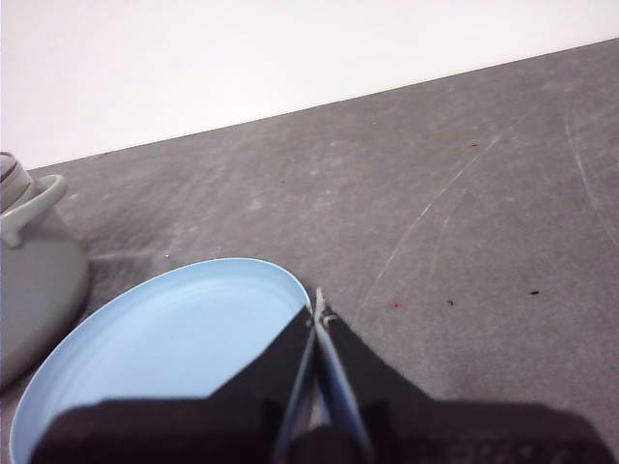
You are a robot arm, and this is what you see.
Q: Robot, is the plate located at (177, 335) under 300 millimeters from your finger tips? Write 1 for yes and 0 for no.
A: 1
